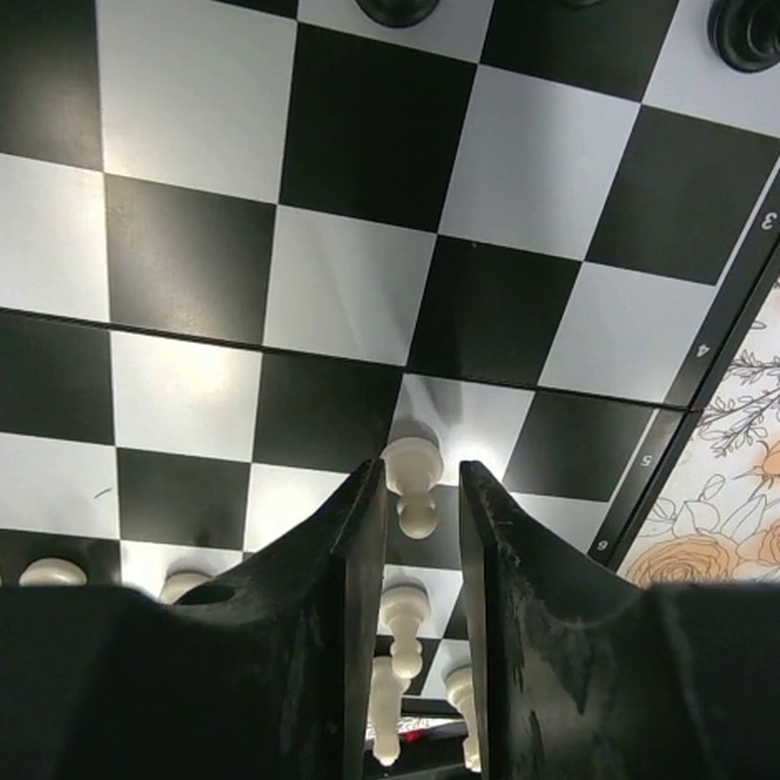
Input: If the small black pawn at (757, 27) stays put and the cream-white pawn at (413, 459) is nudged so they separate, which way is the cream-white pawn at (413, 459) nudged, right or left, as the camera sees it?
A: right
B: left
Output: B: left
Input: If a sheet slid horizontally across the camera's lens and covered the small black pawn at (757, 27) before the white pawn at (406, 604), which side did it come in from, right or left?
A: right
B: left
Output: A: right
